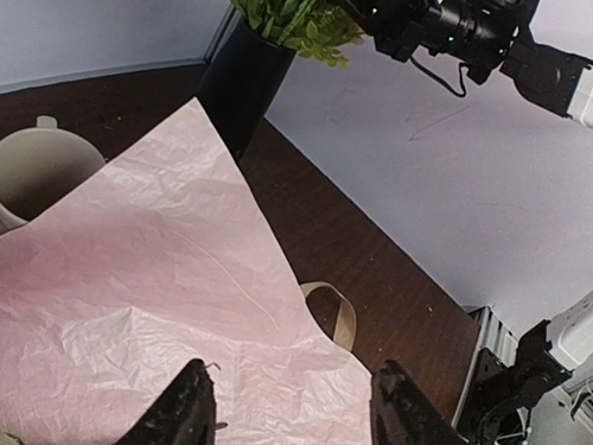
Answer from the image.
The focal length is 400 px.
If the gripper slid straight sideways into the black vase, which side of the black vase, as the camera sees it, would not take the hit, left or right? left
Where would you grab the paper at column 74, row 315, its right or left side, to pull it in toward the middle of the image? right
